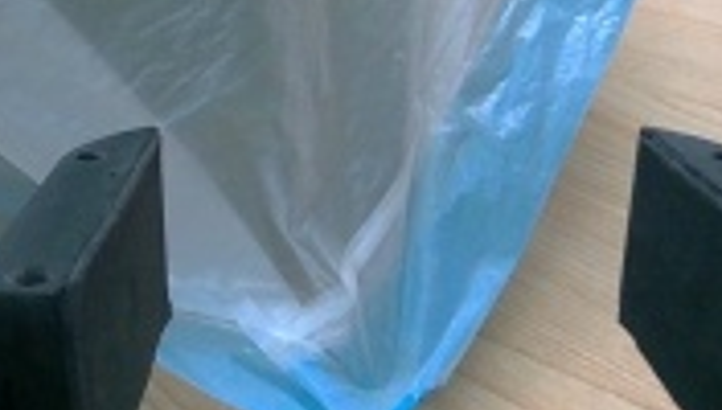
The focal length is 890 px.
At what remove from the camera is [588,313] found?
213mm

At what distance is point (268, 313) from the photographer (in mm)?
181

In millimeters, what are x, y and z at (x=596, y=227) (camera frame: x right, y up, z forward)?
(60, -5, 233)

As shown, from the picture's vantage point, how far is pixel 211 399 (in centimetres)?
22.1

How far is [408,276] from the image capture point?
0.180 m

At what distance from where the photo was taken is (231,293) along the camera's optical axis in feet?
0.595

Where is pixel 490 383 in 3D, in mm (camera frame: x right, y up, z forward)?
(29, -40, 205)

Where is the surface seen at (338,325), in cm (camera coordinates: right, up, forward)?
(-0.5, -2.4, 18.1)

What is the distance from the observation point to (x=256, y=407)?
0.187 m

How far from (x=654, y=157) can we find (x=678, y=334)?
0.062ft

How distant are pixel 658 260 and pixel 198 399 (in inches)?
5.87

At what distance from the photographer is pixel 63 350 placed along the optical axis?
71 millimetres

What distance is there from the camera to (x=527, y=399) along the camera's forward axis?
7.85 inches

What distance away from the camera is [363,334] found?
0.181 m
